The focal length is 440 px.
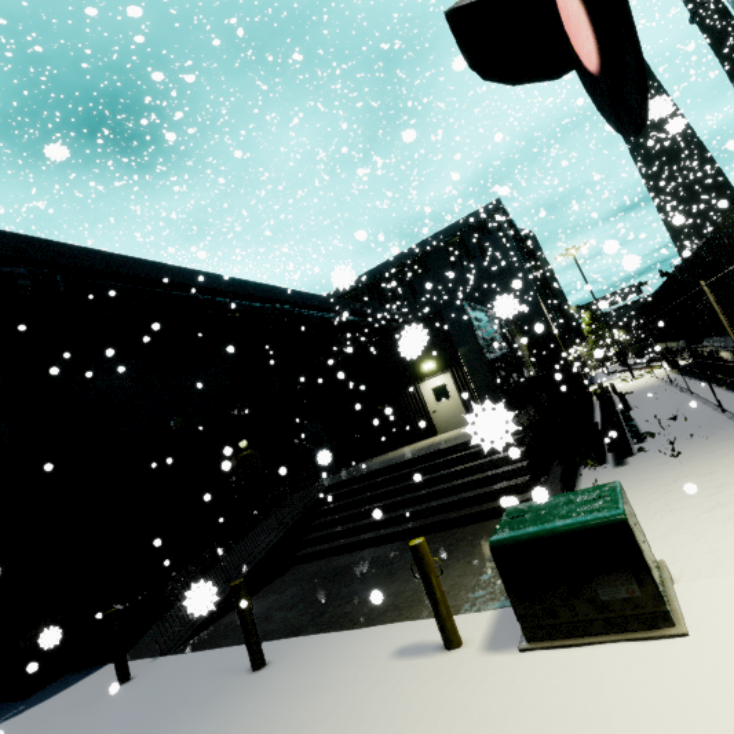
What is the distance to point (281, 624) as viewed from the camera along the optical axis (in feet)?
26.6

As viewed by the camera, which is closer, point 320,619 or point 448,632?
point 448,632

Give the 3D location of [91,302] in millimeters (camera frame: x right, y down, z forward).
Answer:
(-7634, -1827, 11970)

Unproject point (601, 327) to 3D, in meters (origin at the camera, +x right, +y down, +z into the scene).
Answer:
(34.43, -6.10, 65.26)

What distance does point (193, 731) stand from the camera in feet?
17.8

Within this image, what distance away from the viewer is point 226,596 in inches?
398

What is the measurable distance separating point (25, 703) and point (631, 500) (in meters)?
12.0

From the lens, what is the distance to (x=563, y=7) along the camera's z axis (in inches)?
48.8

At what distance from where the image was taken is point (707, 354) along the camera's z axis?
1538 centimetres

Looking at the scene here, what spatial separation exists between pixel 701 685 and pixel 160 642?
9.55m

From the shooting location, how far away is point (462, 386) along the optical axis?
1917 centimetres

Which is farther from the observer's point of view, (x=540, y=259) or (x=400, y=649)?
(x=540, y=259)

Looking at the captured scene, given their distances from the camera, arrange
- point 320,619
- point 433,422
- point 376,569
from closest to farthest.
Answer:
point 320,619, point 376,569, point 433,422

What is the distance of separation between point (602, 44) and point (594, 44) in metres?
0.06

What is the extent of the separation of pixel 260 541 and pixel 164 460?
4.19 metres

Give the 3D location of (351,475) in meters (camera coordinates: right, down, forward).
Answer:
(-0.51, 3.57, 14.95)

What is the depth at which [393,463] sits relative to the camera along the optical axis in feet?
45.5

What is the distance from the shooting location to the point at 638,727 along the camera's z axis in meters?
3.27

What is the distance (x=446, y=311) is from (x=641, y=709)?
54.2 feet

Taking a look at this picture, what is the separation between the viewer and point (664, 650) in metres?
3.92

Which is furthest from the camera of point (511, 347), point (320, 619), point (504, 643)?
point (511, 347)

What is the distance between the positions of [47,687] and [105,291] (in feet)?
30.2

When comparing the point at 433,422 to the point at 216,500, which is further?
the point at 433,422
